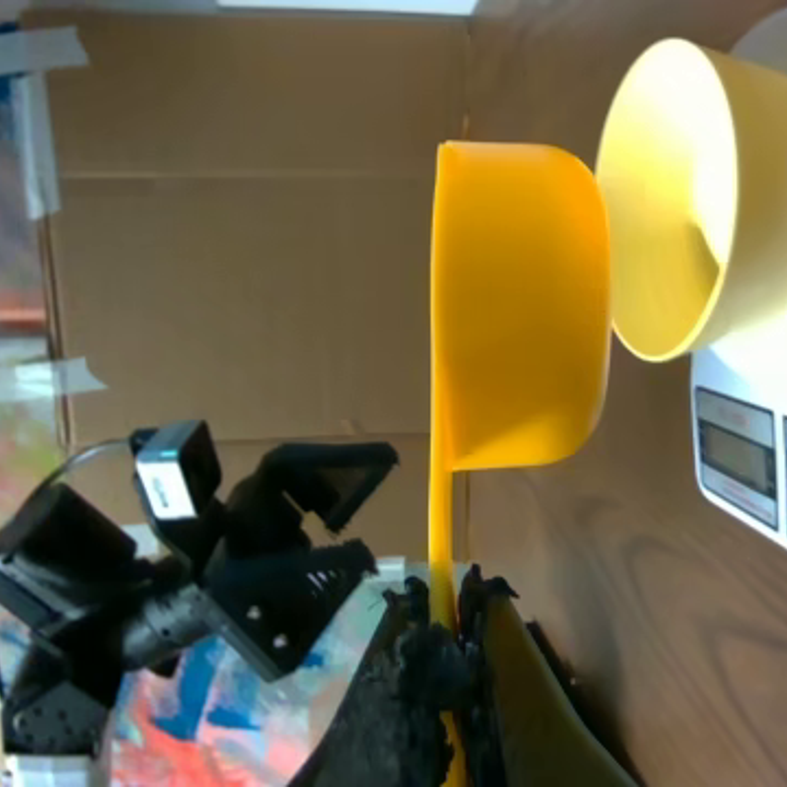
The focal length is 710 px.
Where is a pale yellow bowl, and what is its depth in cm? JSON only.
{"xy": [700, 204], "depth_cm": 31.4}
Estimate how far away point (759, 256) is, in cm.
22.7
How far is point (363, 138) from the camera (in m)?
1.015
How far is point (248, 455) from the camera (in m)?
1.075
